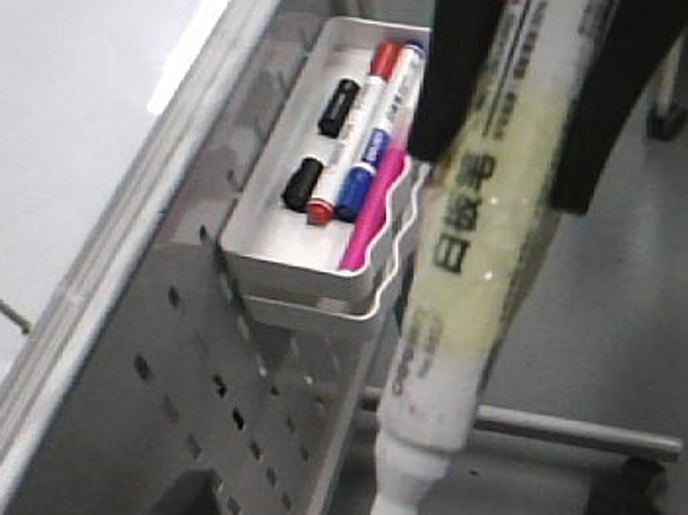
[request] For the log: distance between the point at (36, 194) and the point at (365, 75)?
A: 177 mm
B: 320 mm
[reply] B
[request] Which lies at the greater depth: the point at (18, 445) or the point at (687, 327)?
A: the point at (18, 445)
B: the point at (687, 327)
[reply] B
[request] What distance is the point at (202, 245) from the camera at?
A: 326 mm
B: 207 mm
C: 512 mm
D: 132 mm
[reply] C
